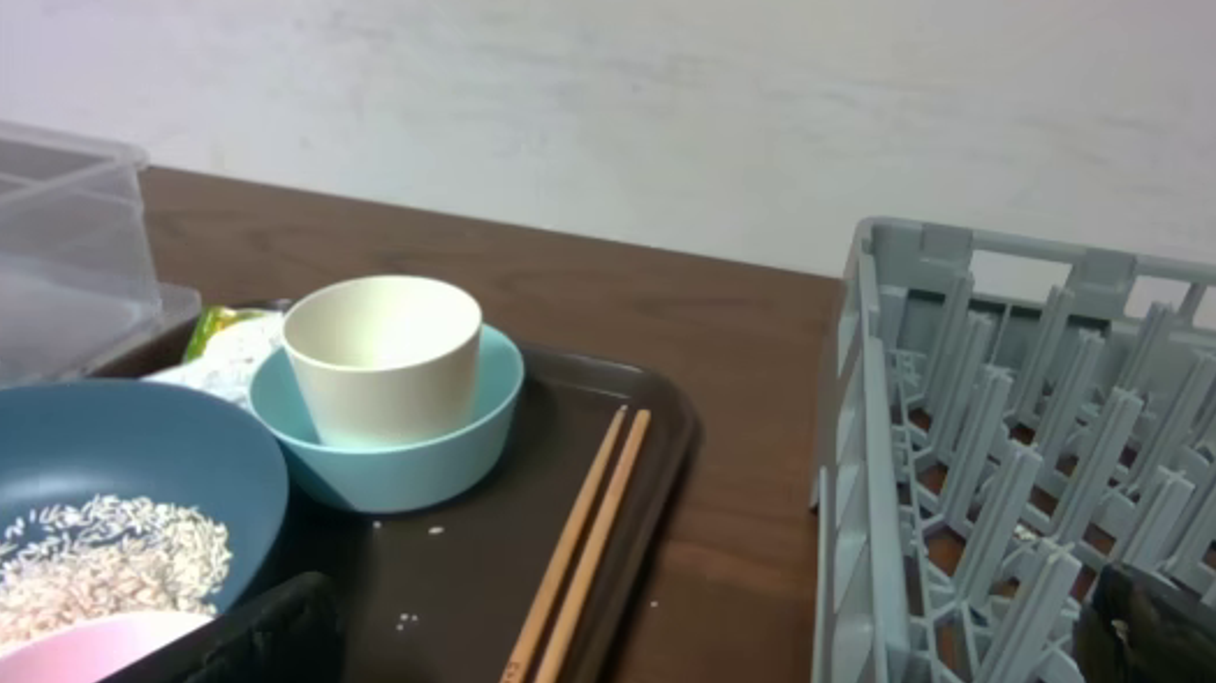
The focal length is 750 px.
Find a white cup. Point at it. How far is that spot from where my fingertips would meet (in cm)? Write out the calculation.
Where the fingertips would meet: at (698, 636), depth ≈ 9.5 cm
White cup: at (385, 329), depth ≈ 33.0 cm
Forward = object depth - fingertip depth = 33.0 - 9.5 = 23.5 cm
Right of the fingertips ≈ -13.8 cm
Down from the fingertips ≈ -4.8 cm
Distance = sqrt(forward^2 + right^2 + down^2) = sqrt(23.5^2 + (-13.8)^2 + (-4.8)^2) = 27.7 cm
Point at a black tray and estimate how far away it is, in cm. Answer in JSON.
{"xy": [457, 575], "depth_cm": 30.6}
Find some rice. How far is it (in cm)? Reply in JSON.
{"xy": [121, 556], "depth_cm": 28.8}
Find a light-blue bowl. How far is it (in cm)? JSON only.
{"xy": [385, 480], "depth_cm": 30.1}
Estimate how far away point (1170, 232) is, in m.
0.553
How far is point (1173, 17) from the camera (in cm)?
49.2
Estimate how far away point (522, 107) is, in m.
0.598
